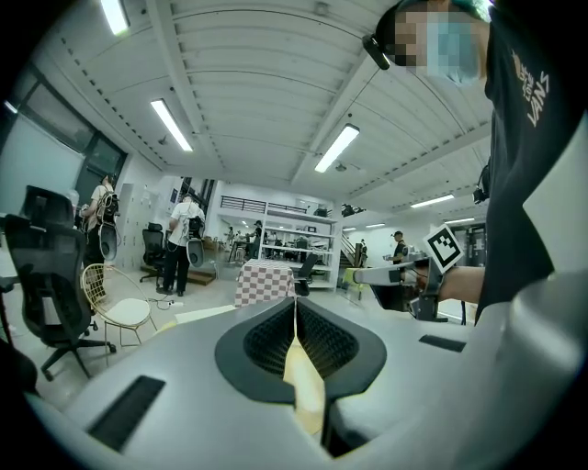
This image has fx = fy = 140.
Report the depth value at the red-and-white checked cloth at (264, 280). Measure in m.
1.658 metres.
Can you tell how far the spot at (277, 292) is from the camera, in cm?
167.6 centimetres.
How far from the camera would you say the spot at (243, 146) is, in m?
2.562 metres.
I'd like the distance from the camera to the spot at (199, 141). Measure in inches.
91.6 inches.
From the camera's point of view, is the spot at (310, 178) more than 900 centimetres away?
No.
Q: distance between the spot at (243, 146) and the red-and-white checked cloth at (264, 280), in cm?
266.5 centimetres.
